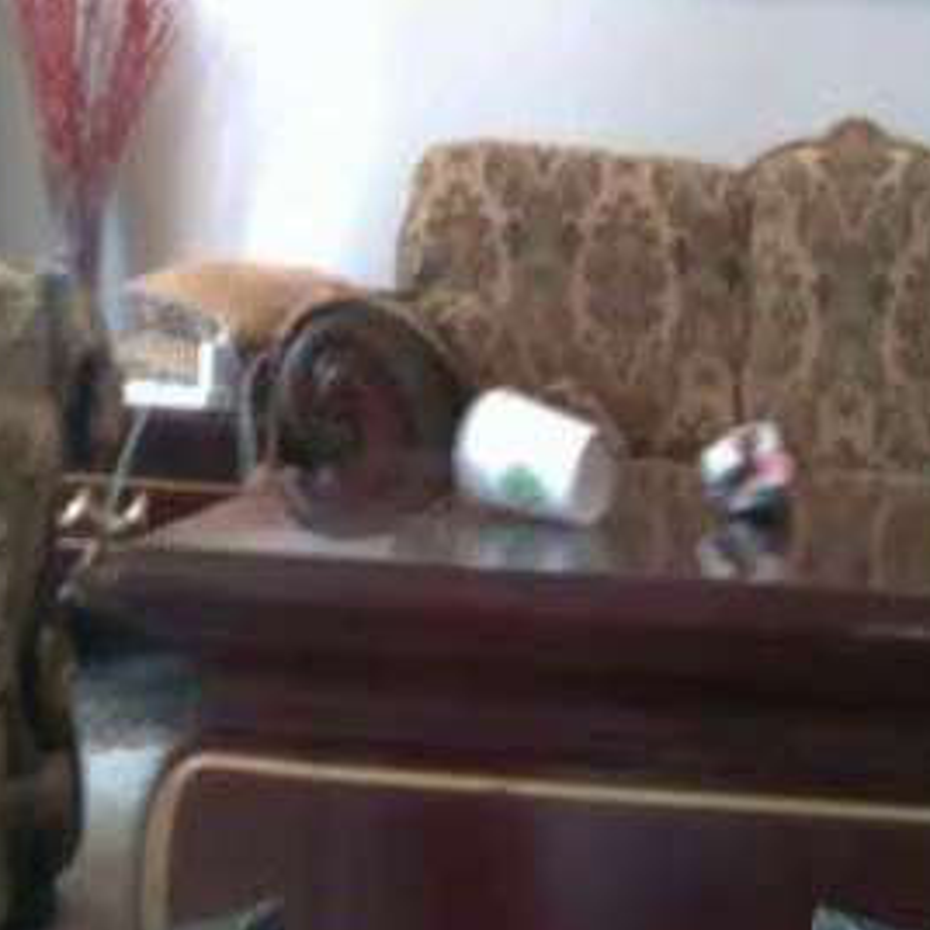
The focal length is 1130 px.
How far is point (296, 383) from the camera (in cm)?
191.1
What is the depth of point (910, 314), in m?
2.384
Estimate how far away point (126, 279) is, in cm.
281.0
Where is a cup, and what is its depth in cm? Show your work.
Location: (536, 463)
Opposite edges: (460, 439), (615, 478)
Size in the image = sqrt((615 - 460)^2 + (478 - 439)^2) = 160 px
Real size ≈ 11.7 cm
Depth = focal length * real size / size in the image = 1130 * 11.7 / 160 = 82.6 cm
